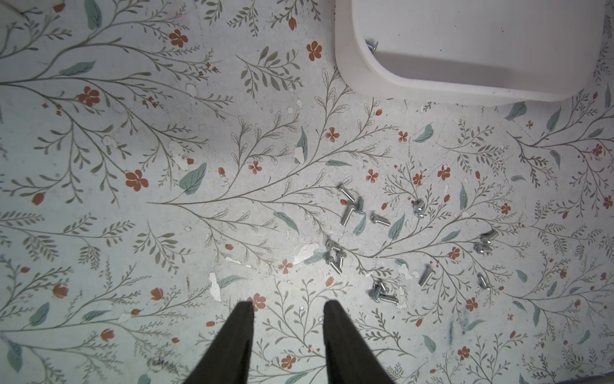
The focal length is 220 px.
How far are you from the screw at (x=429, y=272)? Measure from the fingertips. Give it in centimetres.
23.2 cm
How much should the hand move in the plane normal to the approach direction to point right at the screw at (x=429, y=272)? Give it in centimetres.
16.2 cm to the right, 10.9 cm down
